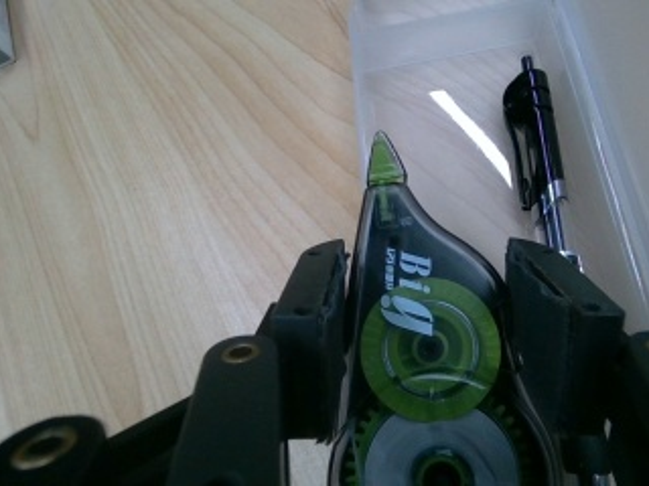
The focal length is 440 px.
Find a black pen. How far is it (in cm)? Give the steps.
Pixel: (534, 130)
Endpoints: (513, 160), (559, 153)
Apparent size = sqrt((559 - 513)**2 + (160 - 153)**2) = 47 px
True size ~ 1.5 cm
Depth = focal length * true size / apparent size = 440 * 1.5 / 47 = 14.0 cm
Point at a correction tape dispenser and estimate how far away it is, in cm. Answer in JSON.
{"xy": [414, 304], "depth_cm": 8.6}
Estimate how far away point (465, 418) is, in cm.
8.1
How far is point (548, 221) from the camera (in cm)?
13.5
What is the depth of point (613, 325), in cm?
6.9
